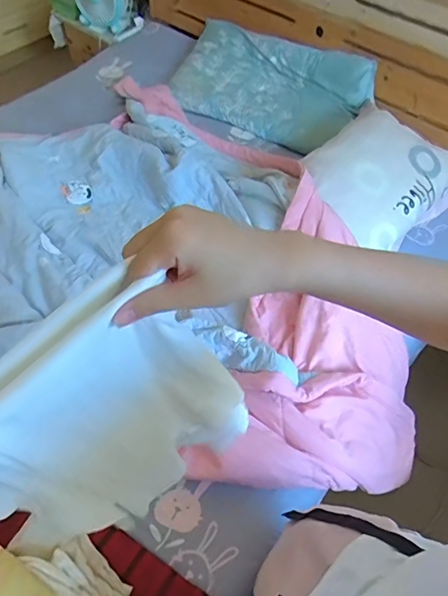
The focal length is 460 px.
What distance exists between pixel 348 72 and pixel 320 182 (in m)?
0.479

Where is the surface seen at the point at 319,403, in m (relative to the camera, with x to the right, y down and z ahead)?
(0.199, 0.220, 0.951)

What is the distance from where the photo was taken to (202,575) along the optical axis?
2.679 feet

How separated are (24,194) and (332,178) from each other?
2.647 ft

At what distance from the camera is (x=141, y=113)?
1.367m

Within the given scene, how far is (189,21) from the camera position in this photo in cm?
163.7

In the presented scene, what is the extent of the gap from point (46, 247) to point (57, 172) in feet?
0.895

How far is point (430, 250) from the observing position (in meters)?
1.290

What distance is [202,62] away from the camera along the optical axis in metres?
1.542

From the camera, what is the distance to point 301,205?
3.558ft

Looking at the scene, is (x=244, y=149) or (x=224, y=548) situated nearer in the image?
(x=224, y=548)

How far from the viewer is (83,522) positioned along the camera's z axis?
381 millimetres

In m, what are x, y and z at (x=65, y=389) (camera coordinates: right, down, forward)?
(-0.111, 0.064, 0.320)

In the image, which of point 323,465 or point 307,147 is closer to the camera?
point 323,465

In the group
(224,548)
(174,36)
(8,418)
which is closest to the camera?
(8,418)

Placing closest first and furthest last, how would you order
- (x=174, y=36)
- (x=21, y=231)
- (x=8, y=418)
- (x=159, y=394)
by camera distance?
(x=8, y=418), (x=159, y=394), (x=21, y=231), (x=174, y=36)

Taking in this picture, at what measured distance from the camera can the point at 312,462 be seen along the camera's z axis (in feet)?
2.874

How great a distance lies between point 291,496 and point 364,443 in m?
0.185

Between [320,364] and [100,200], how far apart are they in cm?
75.2

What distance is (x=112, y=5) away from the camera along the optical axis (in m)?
1.694

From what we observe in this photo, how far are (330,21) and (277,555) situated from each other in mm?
1435

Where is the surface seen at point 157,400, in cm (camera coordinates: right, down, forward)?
(-5.7, 8.9, 39.7)
